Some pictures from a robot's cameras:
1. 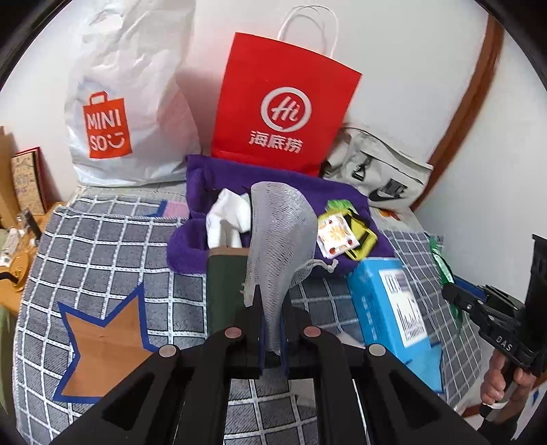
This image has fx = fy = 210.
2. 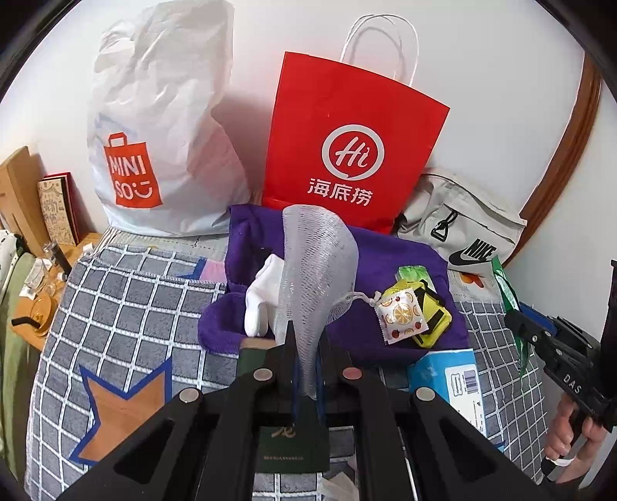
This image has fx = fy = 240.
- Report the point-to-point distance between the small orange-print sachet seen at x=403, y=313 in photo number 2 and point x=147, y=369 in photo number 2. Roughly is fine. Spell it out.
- Thirty-two centimetres.
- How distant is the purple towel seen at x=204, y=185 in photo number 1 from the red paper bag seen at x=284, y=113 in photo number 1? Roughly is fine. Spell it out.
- Eighteen centimetres.
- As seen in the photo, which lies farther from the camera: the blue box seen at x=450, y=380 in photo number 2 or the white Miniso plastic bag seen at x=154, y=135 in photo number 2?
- The blue box.
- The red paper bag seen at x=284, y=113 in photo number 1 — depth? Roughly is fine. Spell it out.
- Thirty-one centimetres.
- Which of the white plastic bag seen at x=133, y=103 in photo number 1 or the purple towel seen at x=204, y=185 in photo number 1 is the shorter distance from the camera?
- The white plastic bag.
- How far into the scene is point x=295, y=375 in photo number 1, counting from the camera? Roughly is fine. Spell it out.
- Six centimetres.
